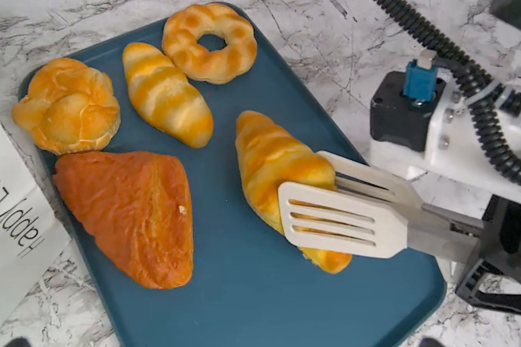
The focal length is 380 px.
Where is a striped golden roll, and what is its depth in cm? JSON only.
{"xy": [165, 95], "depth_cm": 36.2}
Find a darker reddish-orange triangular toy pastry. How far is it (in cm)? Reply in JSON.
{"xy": [130, 216], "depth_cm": 29.9}
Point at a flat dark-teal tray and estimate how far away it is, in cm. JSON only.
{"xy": [309, 324], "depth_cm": 31.7}
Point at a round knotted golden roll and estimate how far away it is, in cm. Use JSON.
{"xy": [68, 106], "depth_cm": 33.1}
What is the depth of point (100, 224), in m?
0.301
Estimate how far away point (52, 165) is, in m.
0.359
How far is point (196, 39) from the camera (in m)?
0.436
